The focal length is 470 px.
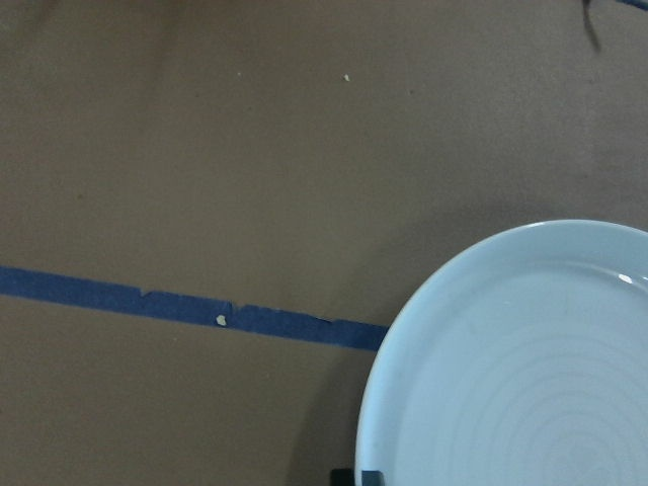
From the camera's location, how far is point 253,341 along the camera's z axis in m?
0.17

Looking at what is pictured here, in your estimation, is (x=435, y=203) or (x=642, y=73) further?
(x=642, y=73)

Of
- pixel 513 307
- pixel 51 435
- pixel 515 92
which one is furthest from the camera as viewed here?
pixel 515 92

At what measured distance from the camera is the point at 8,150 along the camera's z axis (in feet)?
0.56

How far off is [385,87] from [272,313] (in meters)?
0.10

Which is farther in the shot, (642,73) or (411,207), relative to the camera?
(642,73)

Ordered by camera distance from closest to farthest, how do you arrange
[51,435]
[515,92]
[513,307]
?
[51,435]
[513,307]
[515,92]

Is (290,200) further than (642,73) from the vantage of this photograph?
No

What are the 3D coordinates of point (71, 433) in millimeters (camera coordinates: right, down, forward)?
(-84, 63, 156)

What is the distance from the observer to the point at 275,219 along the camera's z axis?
0.592 ft

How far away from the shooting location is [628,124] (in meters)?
0.21

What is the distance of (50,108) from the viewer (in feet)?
0.58

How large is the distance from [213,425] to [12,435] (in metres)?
0.07

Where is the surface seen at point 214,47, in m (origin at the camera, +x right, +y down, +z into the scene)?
(-0.045, -0.081, 0.192)

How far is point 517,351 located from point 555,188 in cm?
7.4

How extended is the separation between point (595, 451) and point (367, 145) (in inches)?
5.71

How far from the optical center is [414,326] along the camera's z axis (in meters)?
0.17

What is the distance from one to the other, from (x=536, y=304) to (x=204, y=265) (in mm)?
126

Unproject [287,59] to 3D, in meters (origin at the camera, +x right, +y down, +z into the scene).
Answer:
(-0.016, -0.077, 0.195)

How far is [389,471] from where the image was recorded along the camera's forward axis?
157mm

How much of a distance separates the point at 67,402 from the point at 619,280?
0.21m

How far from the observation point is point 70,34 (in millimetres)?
185

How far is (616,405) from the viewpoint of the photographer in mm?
179
